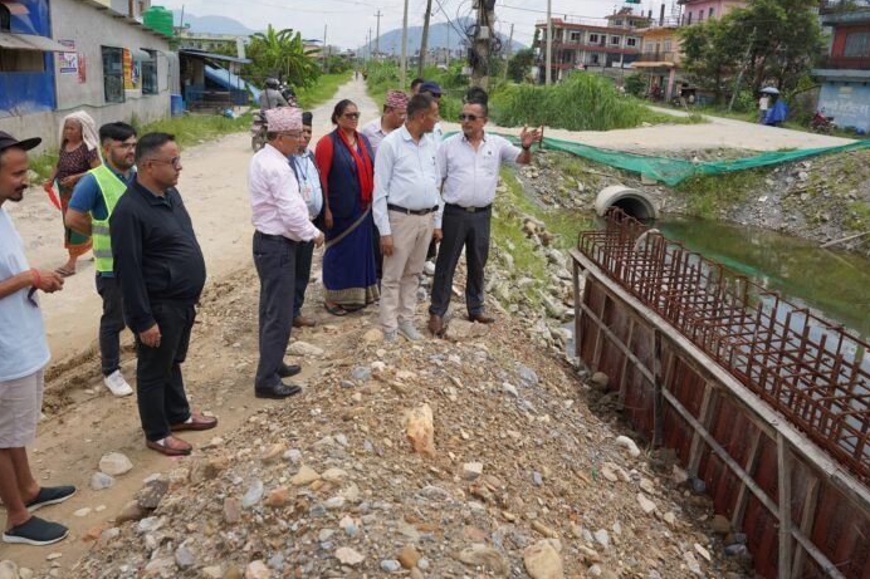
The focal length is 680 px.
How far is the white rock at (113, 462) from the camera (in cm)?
360.0
